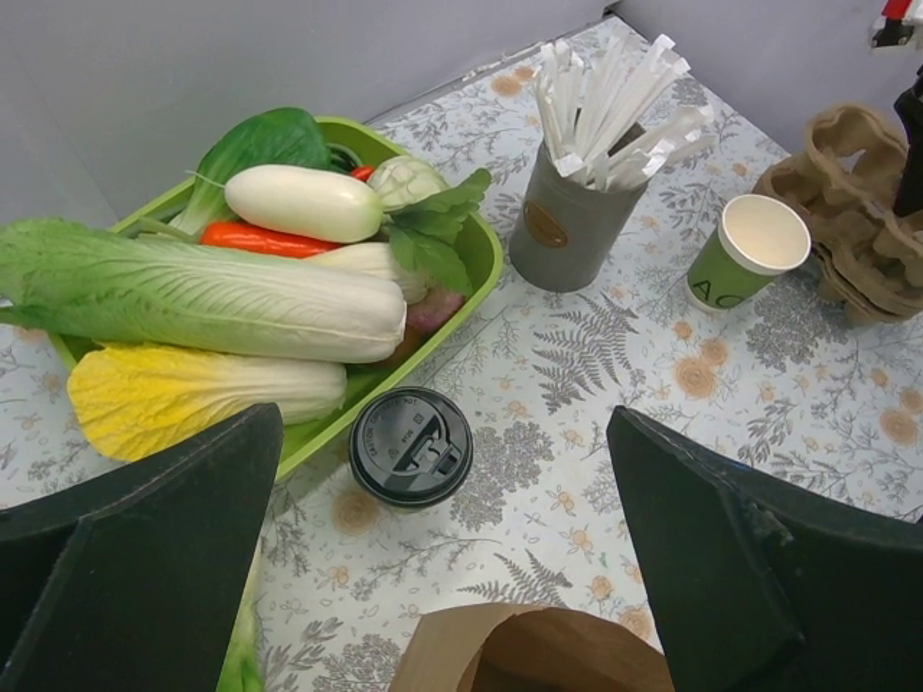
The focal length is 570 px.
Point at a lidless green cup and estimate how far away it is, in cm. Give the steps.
Pixel: (760, 238)
Edge pixels: (721, 221), (763, 286)
Span in the image = √((763 − 721)² + (286 − 221)²) = 77 px
True span ≈ 7.7 cm
Distance from the camera = focal length × true span ÷ span in the image = 570 × 7.7 ÷ 77 = 57.0 cm
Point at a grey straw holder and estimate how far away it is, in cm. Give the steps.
Pixel: (568, 224)
Edge pixels: (522, 208), (612, 243)
Span in the image = √((612 − 522)² + (243 − 208)²) = 97 px
True span ≈ 9.3 cm
Distance from the camera = focal length × true span ÷ span in the image = 570 × 9.3 ÷ 97 = 54.6 cm
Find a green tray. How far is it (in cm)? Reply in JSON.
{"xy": [479, 245], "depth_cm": 54.4}
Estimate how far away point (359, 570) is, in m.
0.47
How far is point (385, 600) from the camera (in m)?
0.46
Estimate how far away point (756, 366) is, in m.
0.60
